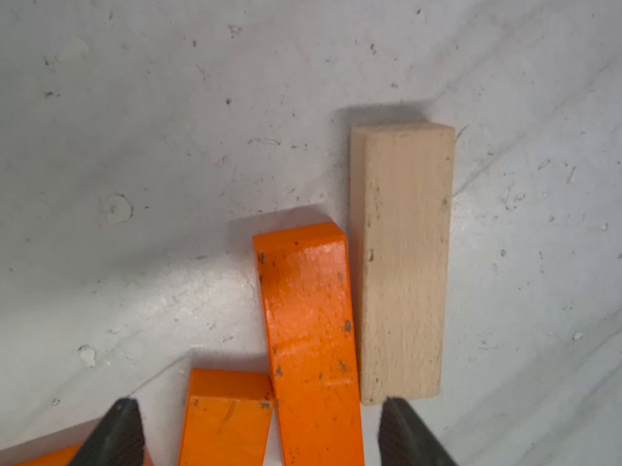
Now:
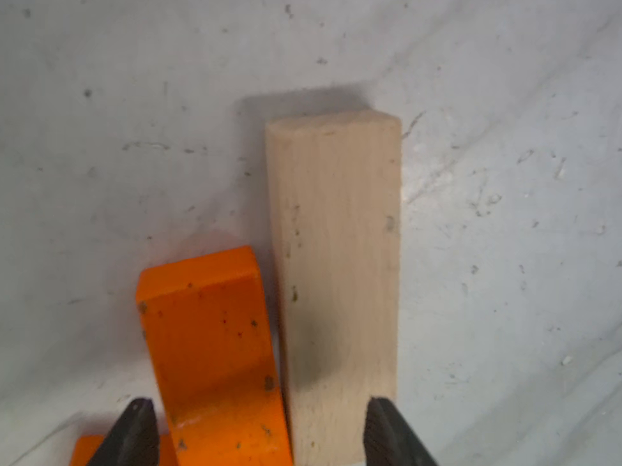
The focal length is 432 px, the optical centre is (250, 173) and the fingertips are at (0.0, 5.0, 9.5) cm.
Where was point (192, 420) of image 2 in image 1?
[288, 352]
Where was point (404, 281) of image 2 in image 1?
[450, 255]
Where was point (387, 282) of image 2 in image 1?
[440, 252]
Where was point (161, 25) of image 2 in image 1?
[283, 55]
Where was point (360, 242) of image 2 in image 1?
[421, 218]
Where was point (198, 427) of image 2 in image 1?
[292, 358]
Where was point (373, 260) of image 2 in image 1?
[430, 233]
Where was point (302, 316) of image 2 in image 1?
[376, 274]
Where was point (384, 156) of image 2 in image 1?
[442, 155]
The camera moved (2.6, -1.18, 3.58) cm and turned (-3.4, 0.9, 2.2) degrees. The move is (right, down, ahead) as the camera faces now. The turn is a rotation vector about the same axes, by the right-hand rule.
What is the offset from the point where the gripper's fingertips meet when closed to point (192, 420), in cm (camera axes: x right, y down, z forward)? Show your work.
In image 1: (288, 352)
Lens distortion: small
With the camera's turn undone = (288, 352) rotated by (3.4, -0.9, -2.2) degrees = (287, 321)
Shift in y = 321 - 420 = -99 px
Pixels from centre = 321 - 173 = 148 px
Depth = (focal length · move down - pixels from centre · move ahead) / shift = (432 · (-1.18) - 148 · 3.58) / (-99) = (-509.76 - 529.84) / (-99) = -1039.6 / (-99) = 10.5 cm
Right of the camera ≈ -1.4 cm
Down from the camera ≈ 5.6 cm
From the fingertips = (right, down, depth) - fingertips = (-1.4, 5.6, 10.5) - (0.0, 5.0, 9.5) = (-1.4, 0.6, 1.0) cm
Between the fingers? maybe
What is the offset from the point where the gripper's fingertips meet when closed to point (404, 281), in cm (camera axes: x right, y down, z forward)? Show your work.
In image 1: (450, 255)
Lens distortion: small
With the camera's turn undone = (450, 255) rotated by (3.4, -0.9, -2.2) degrees = (443, 221)
Shift in y = 221 - 281 = -60 px
Pixels from centre = 221 - 173 = 48 px
Depth = (focal length · move down - pixels from centre · move ahead) / shift = (432 · (-1.18) - 48 · 3.58) / (-60) = (-509.76 - 171.84) / (-60) = -681.6 / (-60) = 11.4 cm
Right of the camera ≈ 4.1 cm
Down from the camera ≈ 2.7 cm
From the fingertips = (right, down, depth) - fingertips = (4.1, 2.7, 11.4) - (0.0, 5.0, 9.5) = (4.1, -2.3, 1.9) cm
Between the fingers? no
